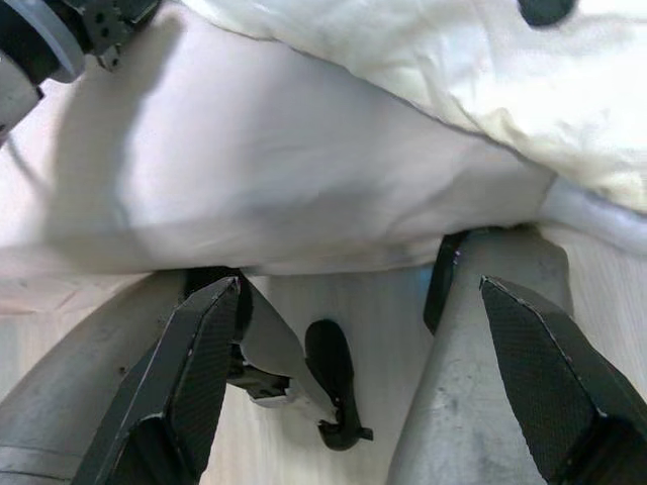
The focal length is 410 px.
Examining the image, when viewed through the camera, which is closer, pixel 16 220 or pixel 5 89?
pixel 5 89

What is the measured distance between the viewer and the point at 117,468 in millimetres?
63

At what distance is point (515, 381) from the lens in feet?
0.308

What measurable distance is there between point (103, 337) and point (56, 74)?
0.177m

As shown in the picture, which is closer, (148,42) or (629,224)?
(629,224)

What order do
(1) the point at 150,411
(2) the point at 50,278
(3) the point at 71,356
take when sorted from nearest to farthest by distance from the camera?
(1) the point at 150,411 → (3) the point at 71,356 → (2) the point at 50,278

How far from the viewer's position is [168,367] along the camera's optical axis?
0.074 m

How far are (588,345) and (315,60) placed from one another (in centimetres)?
23.3

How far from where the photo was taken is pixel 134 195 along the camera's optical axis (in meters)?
0.297

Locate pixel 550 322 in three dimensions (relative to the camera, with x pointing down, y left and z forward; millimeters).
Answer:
(17, -45, 81)

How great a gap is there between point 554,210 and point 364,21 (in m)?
0.157

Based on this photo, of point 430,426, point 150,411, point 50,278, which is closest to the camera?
point 150,411

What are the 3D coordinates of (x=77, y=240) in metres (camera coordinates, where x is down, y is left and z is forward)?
(0.004, 0.194, 0.320)

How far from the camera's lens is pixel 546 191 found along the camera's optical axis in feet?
0.792

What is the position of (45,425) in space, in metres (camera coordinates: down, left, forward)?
(0.102, 0.149, 0.219)

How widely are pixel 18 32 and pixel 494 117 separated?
0.806ft

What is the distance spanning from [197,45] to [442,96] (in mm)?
181

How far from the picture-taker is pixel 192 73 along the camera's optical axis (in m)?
0.287

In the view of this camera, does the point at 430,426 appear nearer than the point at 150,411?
No

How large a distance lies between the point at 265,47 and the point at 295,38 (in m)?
0.037

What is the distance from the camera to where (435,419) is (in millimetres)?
160

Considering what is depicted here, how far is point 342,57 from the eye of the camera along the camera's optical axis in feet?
0.760

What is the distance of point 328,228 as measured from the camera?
287mm
